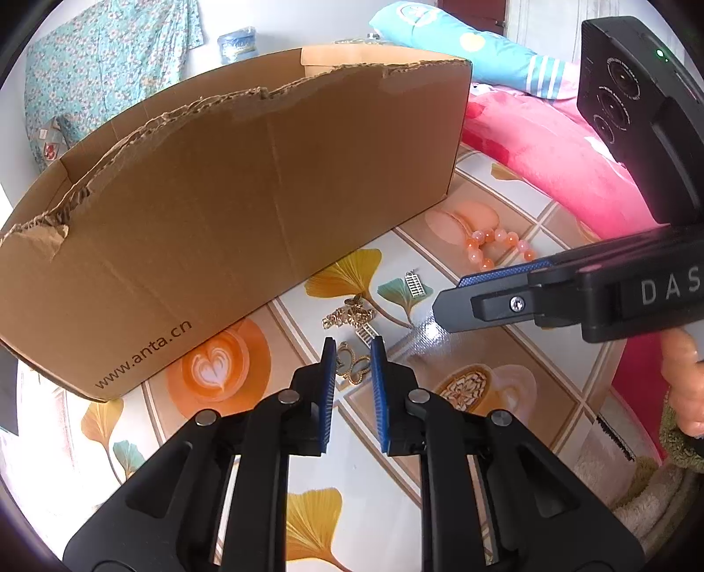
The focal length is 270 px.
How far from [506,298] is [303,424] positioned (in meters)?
0.077

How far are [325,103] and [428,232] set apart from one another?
0.116 m

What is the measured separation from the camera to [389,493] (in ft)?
0.284

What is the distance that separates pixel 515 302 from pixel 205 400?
0.471 ft

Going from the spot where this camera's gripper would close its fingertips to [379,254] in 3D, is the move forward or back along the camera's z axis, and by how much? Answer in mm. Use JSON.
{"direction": "forward", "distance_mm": 37}

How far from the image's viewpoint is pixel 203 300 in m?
0.112

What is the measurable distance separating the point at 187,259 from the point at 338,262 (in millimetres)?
91

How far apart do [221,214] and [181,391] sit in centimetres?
9.6

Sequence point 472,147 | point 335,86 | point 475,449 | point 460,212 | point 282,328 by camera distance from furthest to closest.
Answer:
point 472,147, point 460,212, point 282,328, point 335,86, point 475,449

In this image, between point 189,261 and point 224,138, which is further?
point 189,261

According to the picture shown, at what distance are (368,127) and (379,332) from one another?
99 mm

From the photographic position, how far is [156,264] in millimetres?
84

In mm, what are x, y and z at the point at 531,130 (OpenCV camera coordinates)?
(215, -182, 239)

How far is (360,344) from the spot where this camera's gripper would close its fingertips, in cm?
0.5

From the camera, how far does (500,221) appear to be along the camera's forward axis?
182mm

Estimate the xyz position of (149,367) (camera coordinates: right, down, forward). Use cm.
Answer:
(-11.2, 4.7, 11.0)

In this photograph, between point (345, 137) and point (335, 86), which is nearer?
point (335, 86)

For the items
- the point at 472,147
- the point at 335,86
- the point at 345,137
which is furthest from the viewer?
the point at 472,147

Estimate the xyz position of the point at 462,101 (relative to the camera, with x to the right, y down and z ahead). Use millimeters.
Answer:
(68, -113, 134)

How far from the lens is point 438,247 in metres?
0.170

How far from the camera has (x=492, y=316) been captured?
3.52 inches

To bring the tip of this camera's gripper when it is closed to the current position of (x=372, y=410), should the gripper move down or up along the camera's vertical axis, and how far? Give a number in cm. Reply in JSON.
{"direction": "down", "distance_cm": 2.3}

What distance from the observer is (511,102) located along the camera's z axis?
33.8 centimetres

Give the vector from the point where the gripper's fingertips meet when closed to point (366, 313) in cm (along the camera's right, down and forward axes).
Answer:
(0.6, -1.7, 1.1)

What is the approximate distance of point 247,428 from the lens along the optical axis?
0.202 ft

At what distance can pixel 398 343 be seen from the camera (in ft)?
0.430
